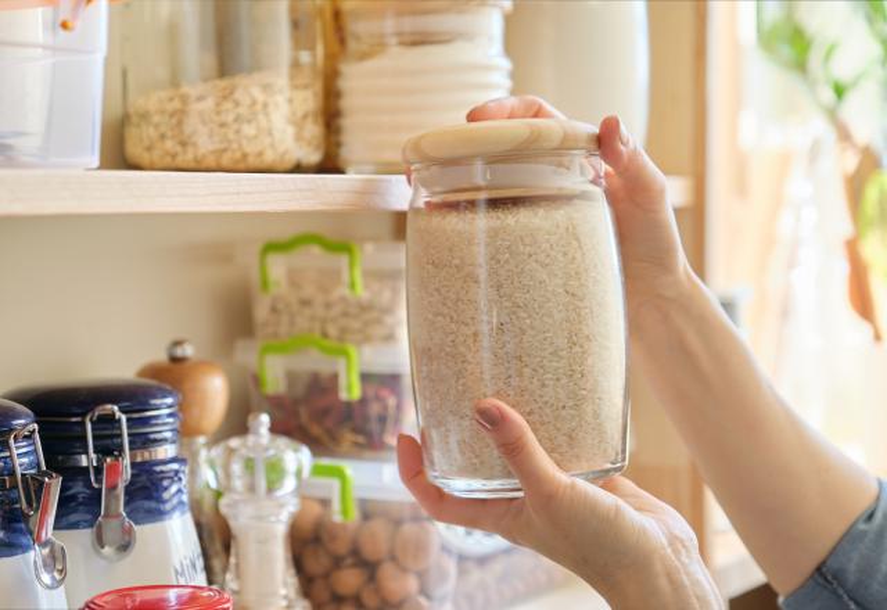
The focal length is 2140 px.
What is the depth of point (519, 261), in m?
1.098
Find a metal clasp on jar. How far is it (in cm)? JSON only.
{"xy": [111, 490], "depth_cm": 117.7}
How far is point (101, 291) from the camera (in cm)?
142.4
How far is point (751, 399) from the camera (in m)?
1.415
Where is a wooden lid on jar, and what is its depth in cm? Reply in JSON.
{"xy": [499, 139], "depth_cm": 110.5}
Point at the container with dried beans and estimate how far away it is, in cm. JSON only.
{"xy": [330, 290], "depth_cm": 146.7}
